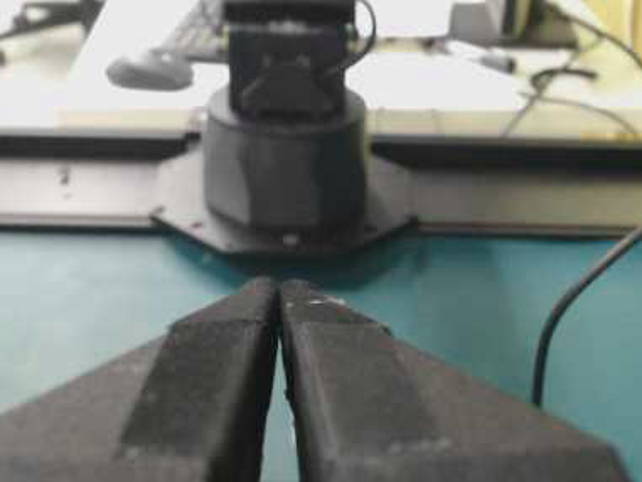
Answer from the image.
Guess how far the surface at [540, 260] is from the lens. Tell me briefly.
Answer:
Depth: 703 mm.
Which of these two is further from the camera: the surface at [26, 32], the surface at [536, 176]? Tell me briefly.
Answer:
The surface at [26, 32], by depth.
Quick one: depth of the surface at [459, 108]? Answer in a sentence.
Answer:
I'd estimate 1087 mm.
